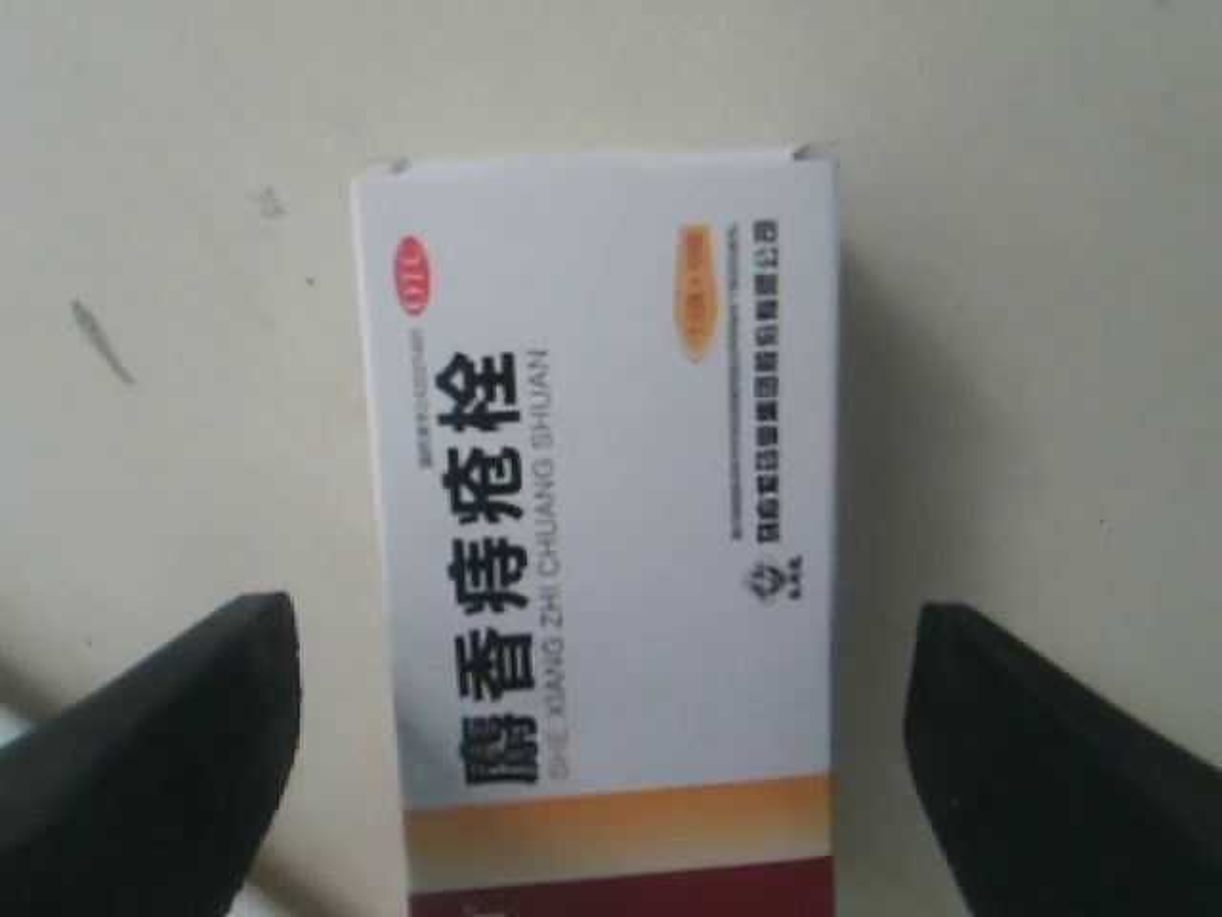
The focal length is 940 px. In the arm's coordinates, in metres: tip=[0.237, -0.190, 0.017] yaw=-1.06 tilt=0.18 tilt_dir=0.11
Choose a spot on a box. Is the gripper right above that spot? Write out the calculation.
Box: pixel (602, 480)
Going straight down, the gripper lands at: (620, 664)
Offset right in the picture ≈ -0.002 m
Offset up in the picture ≈ 0.024 m
Picture right, in the arm's axes = (cos(yaw), sin(yaw)) = (cos(-1.06), sin(-1.06)) = (0.489, -0.872)
Picture up, in the arm's axes = (-sin(yaw), cos(yaw)) = (0.872, 0.489)
Move = offset right × picture right + offset up × picture up = -0.002 × (0.489, -0.872) + 0.024 × (0.872, 0.489) = (0.020, 0.013) m
Goal = tip + move = (0.237, -0.190) + (0.020, 0.013) = (0.257, -0.177) m
Distance to move = √(0.020² + 0.013²) = 0.024 m
Lined up (within 0.02 m)? 0.024 ≥ 0.02, so no
